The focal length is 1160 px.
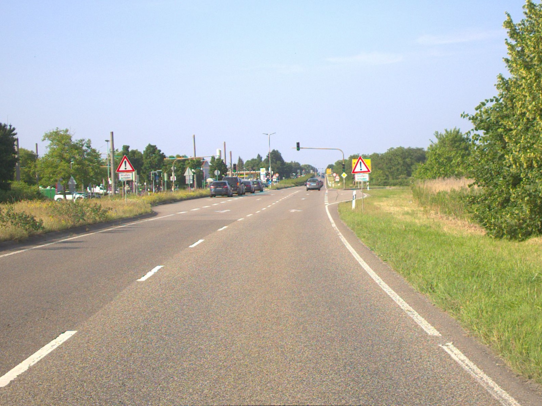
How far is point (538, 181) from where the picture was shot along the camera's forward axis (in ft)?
91.9

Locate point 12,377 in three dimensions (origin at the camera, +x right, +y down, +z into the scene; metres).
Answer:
(-1.94, 1.31, 8.76)

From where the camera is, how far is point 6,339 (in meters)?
10.8

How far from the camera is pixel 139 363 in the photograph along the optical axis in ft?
31.3

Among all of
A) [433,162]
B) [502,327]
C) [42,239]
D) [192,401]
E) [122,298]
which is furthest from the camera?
[433,162]

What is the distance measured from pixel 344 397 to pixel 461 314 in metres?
4.81

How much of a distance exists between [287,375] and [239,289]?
6.71 m

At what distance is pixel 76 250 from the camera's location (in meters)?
24.3

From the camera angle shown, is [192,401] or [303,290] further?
[303,290]

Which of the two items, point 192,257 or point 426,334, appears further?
point 192,257

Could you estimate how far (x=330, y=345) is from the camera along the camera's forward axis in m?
10.7

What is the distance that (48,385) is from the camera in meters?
8.49

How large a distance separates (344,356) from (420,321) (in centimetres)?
253

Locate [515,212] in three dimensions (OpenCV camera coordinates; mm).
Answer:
(5612, 212, 26581)

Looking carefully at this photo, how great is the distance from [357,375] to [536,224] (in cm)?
1758

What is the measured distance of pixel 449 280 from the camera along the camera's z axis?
50.5ft

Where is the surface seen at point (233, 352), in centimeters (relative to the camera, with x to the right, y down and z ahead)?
(-33, 129, 1007)

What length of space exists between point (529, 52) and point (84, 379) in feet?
67.1

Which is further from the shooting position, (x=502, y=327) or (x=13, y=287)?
(x=13, y=287)

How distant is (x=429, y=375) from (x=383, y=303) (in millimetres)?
5007

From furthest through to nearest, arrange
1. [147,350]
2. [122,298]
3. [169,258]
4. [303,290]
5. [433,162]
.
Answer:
[433,162], [169,258], [303,290], [122,298], [147,350]

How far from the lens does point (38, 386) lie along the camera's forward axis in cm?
844

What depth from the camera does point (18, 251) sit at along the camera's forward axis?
23.8m
